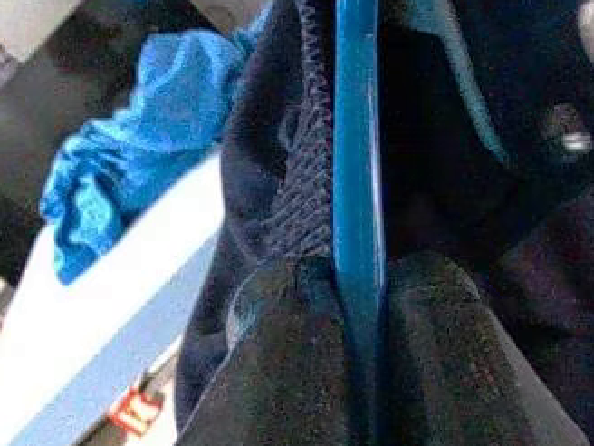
**Question:** depth of point 203,142
Report lengths in cm.
**Answer:** 71.2 cm.

**Question:** Is the distance from the camera to point 178,178 smaller than the distance from the camera to point 268,303?
**Answer:** No.

**Question:** Point 283,361 further away than the blue bar at 355,109?
**Answer:** No.

**Question:** Point 325,113 — depth? Report lengths in cm.
**Answer:** 11.4 cm.

**Question:** Does point 118,354 appear deeper in the image than point 357,116?
**Answer:** Yes.

